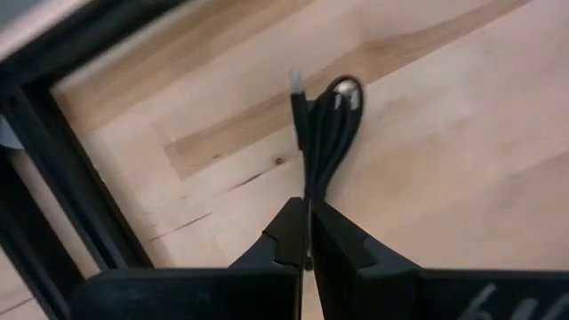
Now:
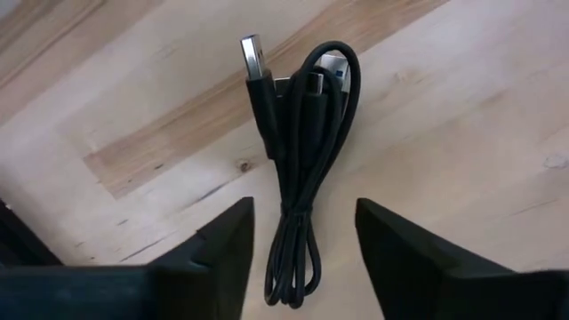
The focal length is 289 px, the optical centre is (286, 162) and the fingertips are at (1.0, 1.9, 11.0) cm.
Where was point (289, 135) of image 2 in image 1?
[314, 135]
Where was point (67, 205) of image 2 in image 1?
[143, 182]
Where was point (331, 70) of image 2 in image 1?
[345, 94]
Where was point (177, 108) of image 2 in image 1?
[236, 114]
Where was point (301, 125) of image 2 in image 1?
[323, 129]
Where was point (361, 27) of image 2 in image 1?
[368, 67]
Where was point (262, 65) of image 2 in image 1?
[301, 86]
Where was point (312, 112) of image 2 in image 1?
[330, 121]
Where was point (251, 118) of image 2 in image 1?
[287, 124]
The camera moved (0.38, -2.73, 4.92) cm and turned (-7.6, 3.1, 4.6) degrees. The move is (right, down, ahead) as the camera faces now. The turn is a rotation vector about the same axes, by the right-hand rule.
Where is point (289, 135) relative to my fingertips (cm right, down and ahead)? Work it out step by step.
In image 1: (314, 135)
Lens distortion: small
With the camera's turn undone = (314, 135) rotated by (7.6, -3.1, -4.6) degrees = (295, 94)
Shift in y = 94 − 135 = -41 px
Pixels from centre = 94 − 162 = -68 px
Depth = (focal length × move down − pixels from centre × move ahead) ÷ shift = (289 × (-2.73) − (-68) × 4.92) ÷ (-41) = (-788.97 − (-334.56)) ÷ (-41) = -454.41 ÷ (-41) = 11.1 cm
Right of the camera = (x − centre x) × depth ÷ focal length = (289 − 286) × 11.1 ÷ 289 = 0.1 cm
Down from the camera = (y − centre y) × depth ÷ focal length = (135 − 162) × 11.1 ÷ 289 = -1.0 cm
From the fingertips = (right, down, depth) − fingertips = (0.1, -1.0, 11.1) − (1.0, 1.9, 11.0) = (-0.9, -2.9, 0.1) cm
Between the fingers? no
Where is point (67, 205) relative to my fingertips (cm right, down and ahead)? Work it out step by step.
In image 1: (143, 182)
Lens distortion: small
With the camera's turn undone = (143, 182) rotated by (7.6, -3.1, -4.6) degrees = (124, 156)
Shift in x = 124 − 67 = 57 px
Pixels from centre = 124 − 286 = -162 px
Depth = (focal length × move right − pixels from centre × move ahead) ÷ shift = (289 × 0.38 − (-162) × 4.92) ÷ 57 = (109.82 − (-797.04)) ÷ 57 = 906.86 ÷ 57 = 15.9 cm
Right of the camera ≈ -12.2 cm
Down from the camera ≈ 2.4 cm
From the fingertips = (right, down, depth) − fingertips = (-12.2, 2.4, 15.9) − (1.0, 1.9, 11.0) = (-13.2, 0.5, 4.9) cm
Between the fingers? no
